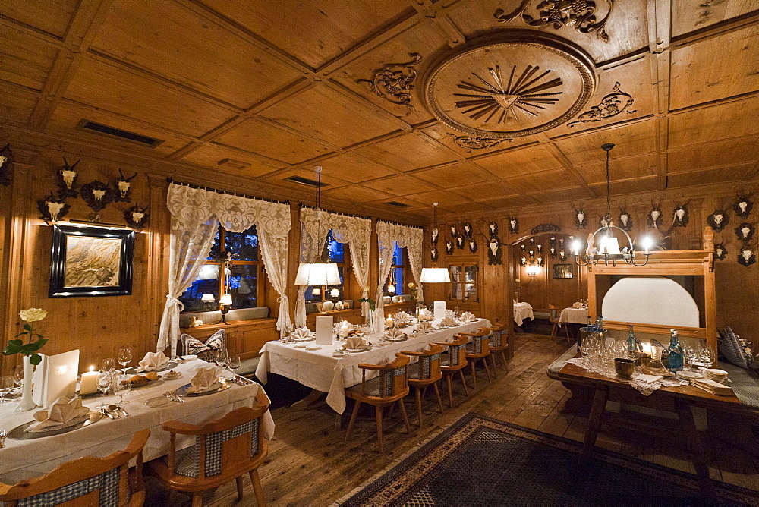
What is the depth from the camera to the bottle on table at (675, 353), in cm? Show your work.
Edge pixels: (674, 329), (672, 371)
True span across the line of sight ≈ 37.5 cm
Apparent span = √((674 − 672)² + (371 − 329)²) = 42 px
Focal length ≈ 350 px
Distance = focal length × true span ÷ apparent span = 350 × 37.5 ÷ 42 = 312.5 cm
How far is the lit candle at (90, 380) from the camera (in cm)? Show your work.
Edge pixels: (90, 365), (88, 394)
True span across the line of sight ≈ 18.7 cm
Apparent span = √((90 − 88)² + (394 − 365)²) = 29 px
Distance = focal length × true span ÷ apparent span = 350 × 18.7 ÷ 29 = 225.7 cm
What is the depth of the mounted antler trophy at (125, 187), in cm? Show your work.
Edge pixels: (134, 173), (127, 201)
True span across the line of sight ≈ 32.4 cm
Apparent span = √((134 − 127)² + (201 − 173)²) = 29 px
Distance = focal length × true span ÷ apparent span = 350 × 32.4 ÷ 29 = 391.0 cm
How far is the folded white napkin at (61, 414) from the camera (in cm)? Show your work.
Edge pixels: (27, 428), (89, 411)
True span across the line of sight ≈ 33.9 cm
Apparent span = √((89 − 27)² + (428 − 411)²) = 64 px
Distance = focal length × true span ÷ apparent span = 350 × 33.9 ÷ 64 = 185.4 cm
